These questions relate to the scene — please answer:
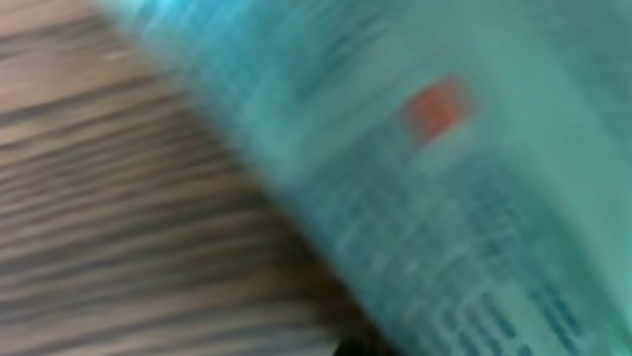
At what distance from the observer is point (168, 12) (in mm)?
91

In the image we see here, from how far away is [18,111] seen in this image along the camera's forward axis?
102mm

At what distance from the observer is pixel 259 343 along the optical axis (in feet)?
0.35

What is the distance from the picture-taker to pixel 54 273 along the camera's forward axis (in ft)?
0.36

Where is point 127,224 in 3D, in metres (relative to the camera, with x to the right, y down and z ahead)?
(-0.029, 0.007, 0.105)

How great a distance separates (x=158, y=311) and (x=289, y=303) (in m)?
0.02

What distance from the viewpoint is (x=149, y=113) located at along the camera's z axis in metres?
0.10

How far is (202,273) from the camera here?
0.345 ft

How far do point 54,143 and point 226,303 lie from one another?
0.119 ft

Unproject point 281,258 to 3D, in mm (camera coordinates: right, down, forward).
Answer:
(-5, 12, 102)

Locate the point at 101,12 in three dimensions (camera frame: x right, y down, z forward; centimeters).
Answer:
(-3.1, -2.4, 9.6)

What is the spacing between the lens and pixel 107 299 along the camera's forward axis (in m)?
0.11

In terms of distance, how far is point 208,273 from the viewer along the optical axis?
105mm

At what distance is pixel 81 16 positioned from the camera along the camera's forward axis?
0.316ft
